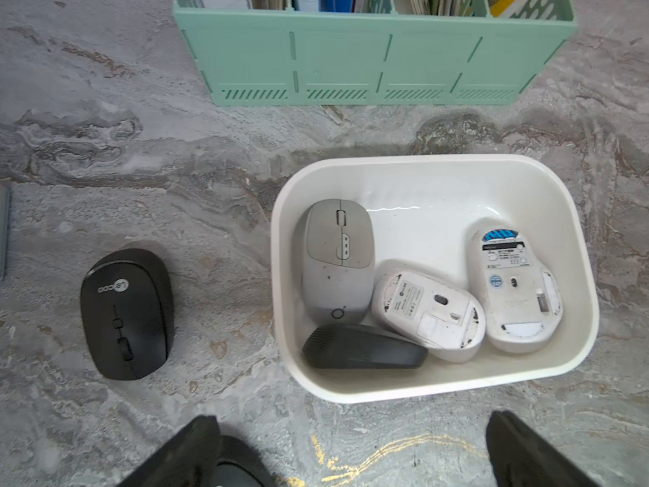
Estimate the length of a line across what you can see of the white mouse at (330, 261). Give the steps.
Actual size ~ 5.8 cm
Opposite edges: (303, 261), (374, 261)
Apparent size = 374 - 303 = 71 px
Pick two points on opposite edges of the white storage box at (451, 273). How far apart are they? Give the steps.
Actual size ~ 24.3 cm
Opposite edges: (272, 285), (589, 265)
Apparent size = sqrt((589 - 272)**2 + (285 - 265)**2) = 318 px
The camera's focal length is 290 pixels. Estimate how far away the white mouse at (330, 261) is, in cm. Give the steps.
Distance from the camera = focal length * actual size / apparent size = 290 * 5.8 / 71 = 23.7 cm
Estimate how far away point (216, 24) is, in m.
0.205
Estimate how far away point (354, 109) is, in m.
0.298
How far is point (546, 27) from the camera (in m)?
0.237
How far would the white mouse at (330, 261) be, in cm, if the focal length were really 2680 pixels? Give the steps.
Distance from the camera = focal length * actual size / apparent size = 2680 * 5.8 / 71 = 218.9 cm
